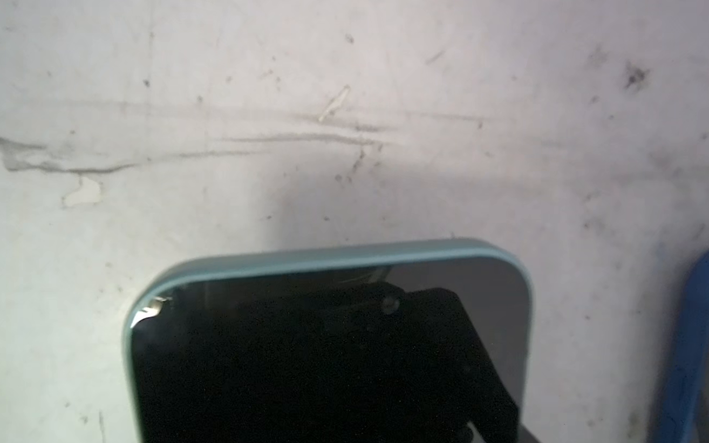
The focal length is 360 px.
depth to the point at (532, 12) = 0.087 m
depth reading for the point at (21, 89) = 0.087 m
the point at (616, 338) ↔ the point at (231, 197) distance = 0.104 m
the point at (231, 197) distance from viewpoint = 0.090 m
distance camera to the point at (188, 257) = 0.092 m
